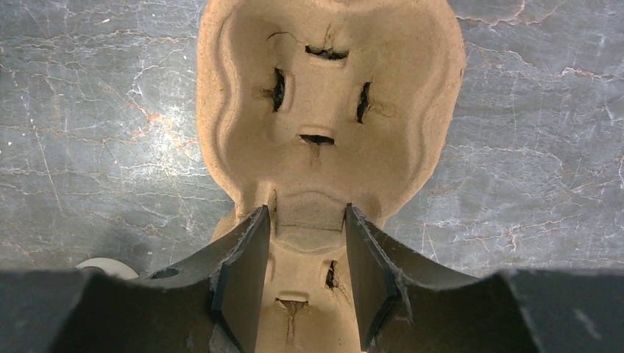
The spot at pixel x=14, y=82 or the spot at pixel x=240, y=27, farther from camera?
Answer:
spot at pixel x=14, y=82
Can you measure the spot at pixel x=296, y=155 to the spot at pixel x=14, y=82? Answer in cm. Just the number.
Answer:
19.5
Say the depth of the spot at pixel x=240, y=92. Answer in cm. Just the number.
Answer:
13.0
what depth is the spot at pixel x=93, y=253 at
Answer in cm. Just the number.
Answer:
24.4
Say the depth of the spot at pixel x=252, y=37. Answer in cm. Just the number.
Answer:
13.4
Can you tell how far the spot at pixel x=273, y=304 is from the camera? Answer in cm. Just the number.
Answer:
20.8
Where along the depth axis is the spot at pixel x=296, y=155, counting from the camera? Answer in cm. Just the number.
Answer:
16.6
